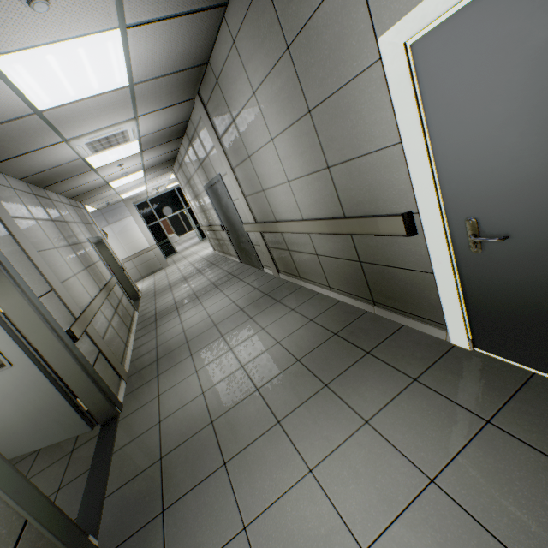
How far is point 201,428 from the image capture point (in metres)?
2.53

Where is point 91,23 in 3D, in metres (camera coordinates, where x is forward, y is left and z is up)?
(2.07, 1.38, 1.89)

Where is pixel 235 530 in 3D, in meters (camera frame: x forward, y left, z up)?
(1.65, 0.24, -1.55)

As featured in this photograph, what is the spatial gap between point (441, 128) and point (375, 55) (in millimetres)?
606

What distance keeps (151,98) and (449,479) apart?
15.9 feet

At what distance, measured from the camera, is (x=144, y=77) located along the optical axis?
122 inches

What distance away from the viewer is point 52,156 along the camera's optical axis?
4.09 metres

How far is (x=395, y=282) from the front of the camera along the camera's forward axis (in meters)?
2.51

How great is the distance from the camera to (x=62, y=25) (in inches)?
77.7

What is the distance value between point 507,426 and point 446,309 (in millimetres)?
810

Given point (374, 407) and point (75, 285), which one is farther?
point (75, 285)

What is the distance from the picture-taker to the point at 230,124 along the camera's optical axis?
3.81 meters

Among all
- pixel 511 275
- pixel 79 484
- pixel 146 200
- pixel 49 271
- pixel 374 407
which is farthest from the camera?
pixel 146 200

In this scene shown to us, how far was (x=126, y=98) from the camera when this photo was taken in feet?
11.1

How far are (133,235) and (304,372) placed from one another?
11.5 m

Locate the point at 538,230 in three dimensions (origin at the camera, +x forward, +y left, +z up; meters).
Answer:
(1.36, -1.31, 0.22)

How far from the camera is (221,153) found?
15.1 feet

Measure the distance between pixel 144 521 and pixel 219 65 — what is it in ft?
14.6

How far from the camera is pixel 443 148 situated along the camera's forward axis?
1551 millimetres

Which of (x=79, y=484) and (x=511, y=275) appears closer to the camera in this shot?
(x=511, y=275)

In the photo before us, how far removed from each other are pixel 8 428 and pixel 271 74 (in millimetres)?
4772

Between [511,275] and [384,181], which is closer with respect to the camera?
[511,275]

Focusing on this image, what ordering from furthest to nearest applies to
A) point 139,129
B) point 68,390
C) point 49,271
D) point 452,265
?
point 139,129, point 49,271, point 68,390, point 452,265
